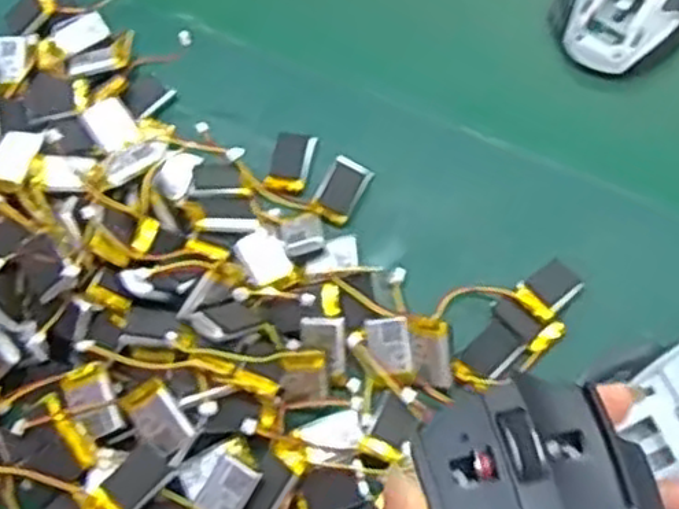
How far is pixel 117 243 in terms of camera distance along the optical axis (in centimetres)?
42.0

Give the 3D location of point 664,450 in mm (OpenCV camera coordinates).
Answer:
(137, 81, 363)

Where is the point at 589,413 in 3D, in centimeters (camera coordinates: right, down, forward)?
(7.5, 4.6, 25.9)

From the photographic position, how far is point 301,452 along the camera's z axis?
404mm

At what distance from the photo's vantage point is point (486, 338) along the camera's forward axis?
412 mm

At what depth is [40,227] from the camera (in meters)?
0.435

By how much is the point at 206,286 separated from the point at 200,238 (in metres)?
0.027

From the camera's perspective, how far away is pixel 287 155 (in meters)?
0.459

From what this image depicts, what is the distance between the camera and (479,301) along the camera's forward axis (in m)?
0.418

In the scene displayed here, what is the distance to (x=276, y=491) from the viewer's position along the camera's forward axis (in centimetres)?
39.7

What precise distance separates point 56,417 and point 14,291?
3.01 inches

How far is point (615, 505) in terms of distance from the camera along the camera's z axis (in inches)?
9.53

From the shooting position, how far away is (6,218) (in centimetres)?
45.0

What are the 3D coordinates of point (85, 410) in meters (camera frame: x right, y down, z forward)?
(-0.111, 0.067, 0.410)
